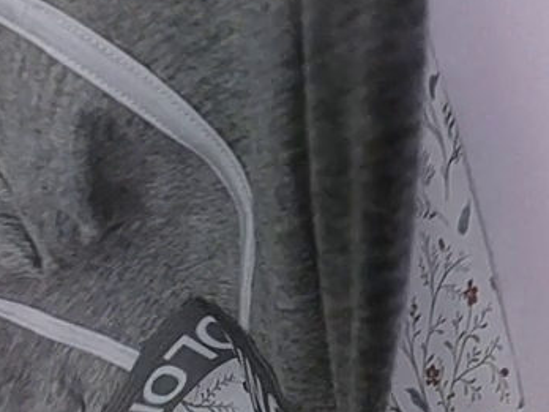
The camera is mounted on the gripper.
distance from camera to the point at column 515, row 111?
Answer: Approximately 14.3 inches.
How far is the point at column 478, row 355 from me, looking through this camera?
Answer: About 14.9 inches from the camera.
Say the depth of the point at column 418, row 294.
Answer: About 13.8 inches.
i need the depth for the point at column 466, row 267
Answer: 15.1 inches, roughly.
